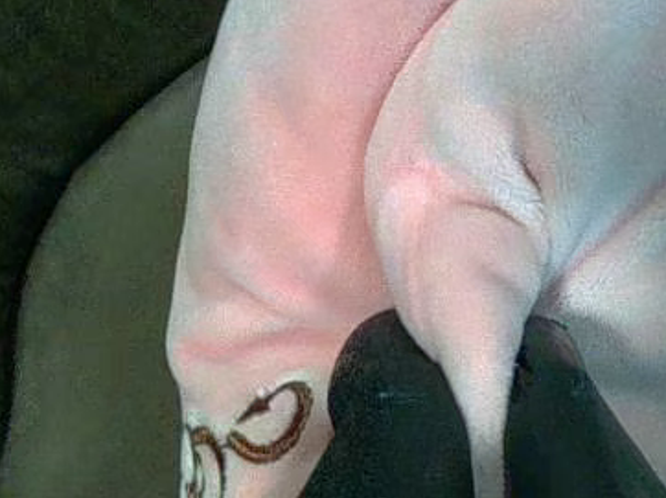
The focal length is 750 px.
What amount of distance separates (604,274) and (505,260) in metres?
0.022

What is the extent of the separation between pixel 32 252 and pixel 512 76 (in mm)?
556

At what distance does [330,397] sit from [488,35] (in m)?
0.047

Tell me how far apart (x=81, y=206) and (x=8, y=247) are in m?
0.059

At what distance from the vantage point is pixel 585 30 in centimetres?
8.6

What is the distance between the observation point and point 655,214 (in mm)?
94

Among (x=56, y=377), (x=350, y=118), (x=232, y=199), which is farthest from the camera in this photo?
(x=56, y=377)

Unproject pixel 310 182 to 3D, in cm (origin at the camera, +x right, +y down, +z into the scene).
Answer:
(-0.3, -0.9, 11.0)

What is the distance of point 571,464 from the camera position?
62 millimetres

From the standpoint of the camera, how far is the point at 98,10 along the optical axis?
0.498 meters

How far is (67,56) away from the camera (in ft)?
1.688

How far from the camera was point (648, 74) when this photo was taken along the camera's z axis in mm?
87

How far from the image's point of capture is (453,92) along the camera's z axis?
0.089 m

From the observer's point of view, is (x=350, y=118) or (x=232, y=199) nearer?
(x=350, y=118)

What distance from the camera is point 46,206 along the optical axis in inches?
23.08

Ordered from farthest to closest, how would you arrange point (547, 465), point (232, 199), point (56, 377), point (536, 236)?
1. point (56, 377)
2. point (232, 199)
3. point (536, 236)
4. point (547, 465)

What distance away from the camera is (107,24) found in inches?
20.01

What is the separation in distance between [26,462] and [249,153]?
0.492m

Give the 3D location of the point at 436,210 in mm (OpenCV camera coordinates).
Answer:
(12, -4, 85)

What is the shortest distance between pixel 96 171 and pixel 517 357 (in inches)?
21.52

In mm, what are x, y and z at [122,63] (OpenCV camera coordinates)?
(-143, -127, 538)

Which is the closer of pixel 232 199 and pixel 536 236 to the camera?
pixel 536 236

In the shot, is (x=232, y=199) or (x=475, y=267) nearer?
(x=475, y=267)
